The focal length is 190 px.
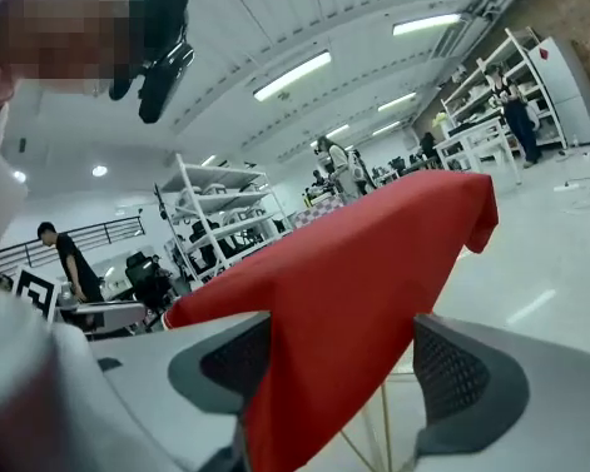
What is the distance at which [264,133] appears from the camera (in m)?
4.06

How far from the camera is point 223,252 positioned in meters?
3.11

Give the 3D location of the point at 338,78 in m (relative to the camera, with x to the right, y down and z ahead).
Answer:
(0.728, -3.120, 2.916)

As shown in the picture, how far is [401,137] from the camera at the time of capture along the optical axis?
4.52 meters

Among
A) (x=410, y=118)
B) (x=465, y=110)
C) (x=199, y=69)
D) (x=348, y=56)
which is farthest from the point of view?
(x=410, y=118)

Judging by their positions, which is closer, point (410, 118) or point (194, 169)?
point (194, 169)

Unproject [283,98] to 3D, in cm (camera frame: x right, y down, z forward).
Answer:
(-26.7, -216.3, 257.6)

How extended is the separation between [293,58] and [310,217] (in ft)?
7.57

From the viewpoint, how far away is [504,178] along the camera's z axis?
1.52 meters

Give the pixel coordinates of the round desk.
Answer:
(386, 437)

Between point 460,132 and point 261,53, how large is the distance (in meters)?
2.67

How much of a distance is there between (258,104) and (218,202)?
1977mm

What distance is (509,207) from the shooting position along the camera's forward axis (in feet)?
3.16

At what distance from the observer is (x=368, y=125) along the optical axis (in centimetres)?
456.7

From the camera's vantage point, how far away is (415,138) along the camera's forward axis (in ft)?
14.37

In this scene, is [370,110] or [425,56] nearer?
[425,56]

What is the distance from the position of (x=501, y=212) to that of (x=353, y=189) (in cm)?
159.6

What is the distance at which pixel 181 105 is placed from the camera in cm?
224.8
